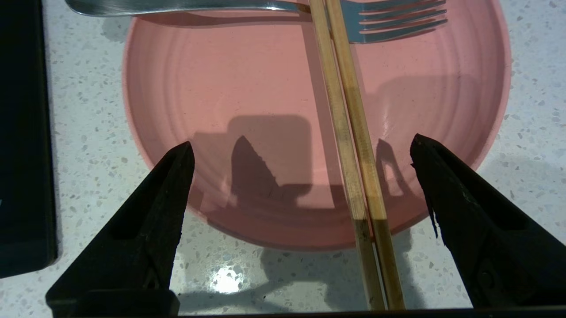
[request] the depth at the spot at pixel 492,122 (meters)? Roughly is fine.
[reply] 0.14 metres
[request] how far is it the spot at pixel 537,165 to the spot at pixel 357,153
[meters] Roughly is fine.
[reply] 0.12 metres
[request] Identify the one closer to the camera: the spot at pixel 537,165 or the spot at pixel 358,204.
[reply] The spot at pixel 358,204
